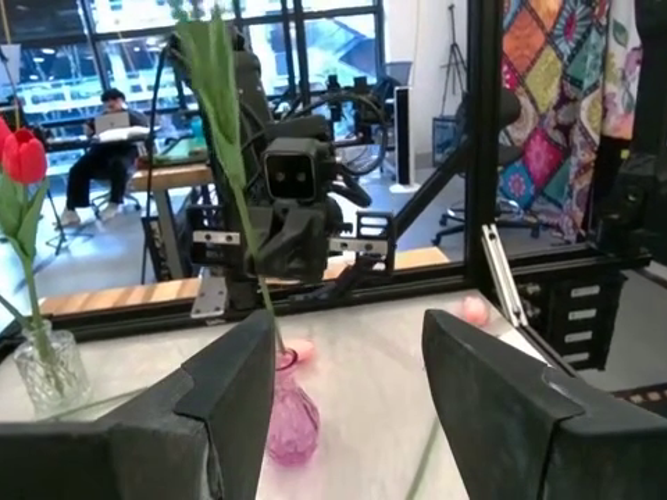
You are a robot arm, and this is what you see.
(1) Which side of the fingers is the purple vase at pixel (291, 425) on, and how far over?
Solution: For the purple vase at pixel (291, 425): 2.6 centimeters left.
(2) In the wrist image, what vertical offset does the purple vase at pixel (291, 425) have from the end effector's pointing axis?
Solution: Should be 22.9 centimeters down.
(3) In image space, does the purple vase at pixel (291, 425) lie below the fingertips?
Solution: Yes.
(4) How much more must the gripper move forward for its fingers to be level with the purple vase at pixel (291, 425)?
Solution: 23.3 centimeters ahead.
